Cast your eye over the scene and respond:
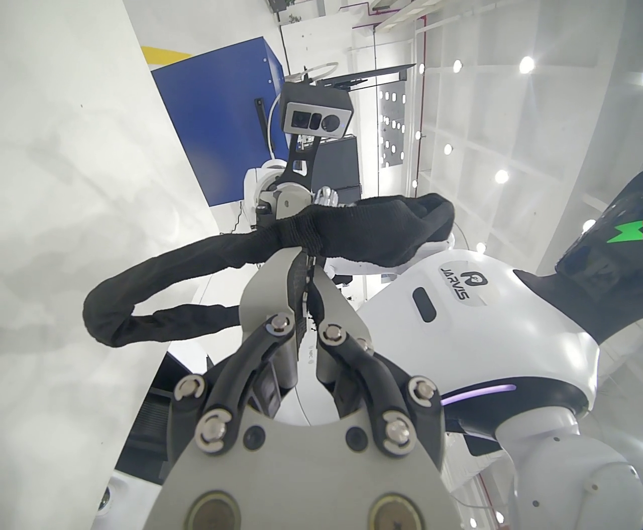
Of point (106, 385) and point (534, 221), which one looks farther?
point (534, 221)

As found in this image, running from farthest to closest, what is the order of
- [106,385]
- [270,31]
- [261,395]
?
[270,31] → [106,385] → [261,395]

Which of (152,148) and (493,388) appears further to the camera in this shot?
(152,148)

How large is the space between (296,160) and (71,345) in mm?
320

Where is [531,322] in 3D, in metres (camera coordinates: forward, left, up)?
(0.294, -0.288, -0.069)

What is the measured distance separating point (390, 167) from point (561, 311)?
22.326 feet

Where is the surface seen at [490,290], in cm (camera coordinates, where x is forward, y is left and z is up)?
(32.6, -25.5, -3.0)

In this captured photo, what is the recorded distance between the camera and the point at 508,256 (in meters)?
4.630

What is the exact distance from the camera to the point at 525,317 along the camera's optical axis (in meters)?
0.298

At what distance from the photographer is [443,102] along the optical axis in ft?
16.447

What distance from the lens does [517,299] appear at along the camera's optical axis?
1.031 feet

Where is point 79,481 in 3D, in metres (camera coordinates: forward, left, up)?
(0.209, 0.230, -0.213)

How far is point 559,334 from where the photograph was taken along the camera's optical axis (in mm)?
289

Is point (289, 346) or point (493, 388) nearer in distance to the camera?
point (289, 346)

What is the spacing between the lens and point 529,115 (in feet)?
11.662

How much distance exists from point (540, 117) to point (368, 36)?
4081 mm

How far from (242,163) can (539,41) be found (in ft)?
16.939

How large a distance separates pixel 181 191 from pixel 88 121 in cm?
20.9

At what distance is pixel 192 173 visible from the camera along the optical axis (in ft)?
1.809

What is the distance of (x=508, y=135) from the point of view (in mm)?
3935

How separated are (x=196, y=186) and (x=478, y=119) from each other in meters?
5.843

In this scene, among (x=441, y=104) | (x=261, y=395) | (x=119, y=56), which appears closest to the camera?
(x=261, y=395)

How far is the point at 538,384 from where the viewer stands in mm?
263
